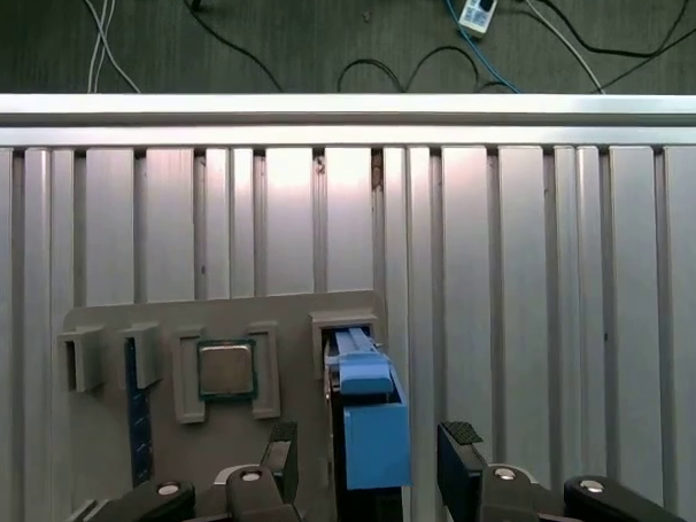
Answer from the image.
depth of the disk @ <366, 381> - 144 millimetres
far object the spot at <440, 69> vs the spot at <623, 149> - the spot at <440, 69>
d(the spot at <91, 87>, the disk @ <366, 381>) - 1280 millimetres
camera-to-spot at <686, 32> distance - 1236 millimetres
the spot at <512, 8> vs the spot at <132, 302> farther - the spot at <512, 8>
